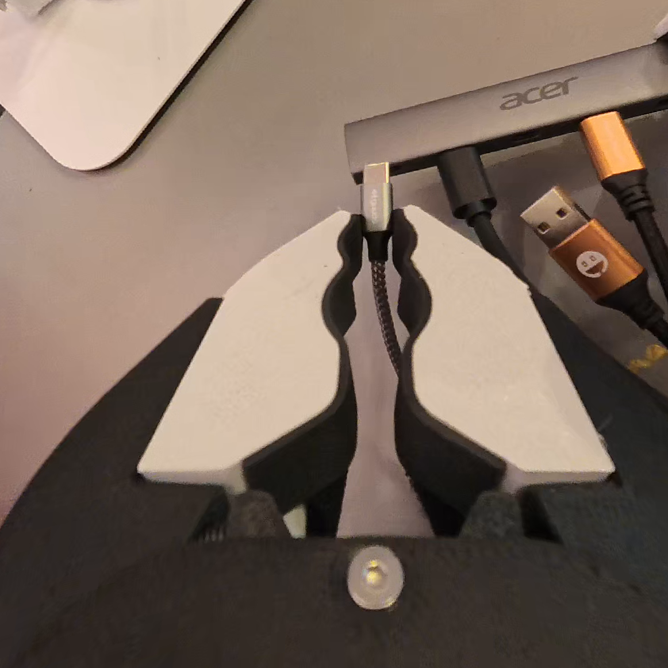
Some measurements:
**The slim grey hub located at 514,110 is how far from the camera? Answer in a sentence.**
From where the picture was taken, the slim grey hub located at 514,110 is about 12.2 centimeters away.

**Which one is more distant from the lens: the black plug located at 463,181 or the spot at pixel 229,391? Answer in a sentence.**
Between the black plug located at 463,181 and the spot at pixel 229,391, the one lying at greater depth is the black plug located at 463,181.

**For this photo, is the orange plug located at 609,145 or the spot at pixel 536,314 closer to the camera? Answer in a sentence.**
Of the two, the orange plug located at 609,145 and the spot at pixel 536,314, the one nearest the camera is the spot at pixel 536,314.

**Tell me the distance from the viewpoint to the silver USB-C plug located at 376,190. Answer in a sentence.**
The distance between the lens and the silver USB-C plug located at 376,190 is 12.8 centimeters.

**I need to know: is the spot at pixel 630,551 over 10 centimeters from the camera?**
no

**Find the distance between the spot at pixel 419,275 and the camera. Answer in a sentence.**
From the lens, the spot at pixel 419,275 is about 9.7 centimeters away.

